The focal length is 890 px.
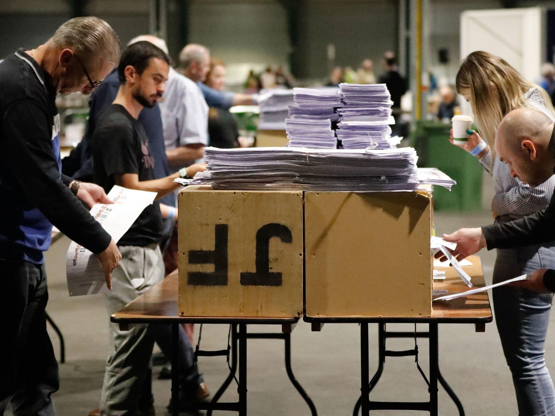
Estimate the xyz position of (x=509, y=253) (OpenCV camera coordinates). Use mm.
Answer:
(769, 152, 2903)

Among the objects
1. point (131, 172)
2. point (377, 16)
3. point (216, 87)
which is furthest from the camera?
point (377, 16)

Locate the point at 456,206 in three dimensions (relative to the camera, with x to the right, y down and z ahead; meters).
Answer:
(2.17, -0.01, 10.64)

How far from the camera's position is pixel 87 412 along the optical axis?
4.06m

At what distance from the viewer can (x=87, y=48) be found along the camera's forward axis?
252cm

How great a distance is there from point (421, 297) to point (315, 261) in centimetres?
32

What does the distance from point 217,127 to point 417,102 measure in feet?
19.0

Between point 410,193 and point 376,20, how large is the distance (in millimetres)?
21544

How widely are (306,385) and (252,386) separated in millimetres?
270

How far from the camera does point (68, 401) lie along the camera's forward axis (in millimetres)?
4219

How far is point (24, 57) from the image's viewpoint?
2.55 meters

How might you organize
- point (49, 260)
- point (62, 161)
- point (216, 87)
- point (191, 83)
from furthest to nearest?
point (49, 260) → point (216, 87) → point (191, 83) → point (62, 161)

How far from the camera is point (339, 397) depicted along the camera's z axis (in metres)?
4.23

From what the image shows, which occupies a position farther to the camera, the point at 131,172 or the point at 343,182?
the point at 131,172

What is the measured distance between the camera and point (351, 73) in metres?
16.5

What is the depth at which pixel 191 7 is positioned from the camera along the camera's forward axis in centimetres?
2373

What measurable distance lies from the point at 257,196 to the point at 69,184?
0.78 meters

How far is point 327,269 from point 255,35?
71.6ft

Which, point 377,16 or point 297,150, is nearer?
point 297,150

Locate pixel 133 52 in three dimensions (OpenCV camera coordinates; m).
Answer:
(-0.54, -0.59, 3.37)

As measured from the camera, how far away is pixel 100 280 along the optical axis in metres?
2.74

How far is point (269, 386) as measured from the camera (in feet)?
14.5
